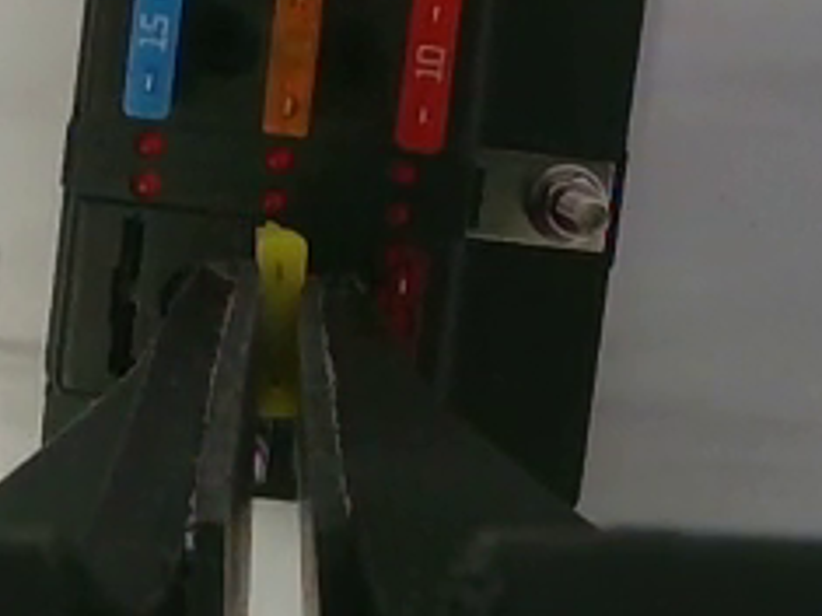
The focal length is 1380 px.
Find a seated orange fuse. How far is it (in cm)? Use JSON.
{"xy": [299, 36], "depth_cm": 15.4}
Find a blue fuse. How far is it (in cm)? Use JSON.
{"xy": [159, 33], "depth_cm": 15.3}
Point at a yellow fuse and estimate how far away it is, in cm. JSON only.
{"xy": [281, 278], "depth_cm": 14.0}
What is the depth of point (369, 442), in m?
0.094
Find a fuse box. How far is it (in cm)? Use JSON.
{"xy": [351, 159], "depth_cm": 15.7}
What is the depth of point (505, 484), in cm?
8.7
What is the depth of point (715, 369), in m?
0.185
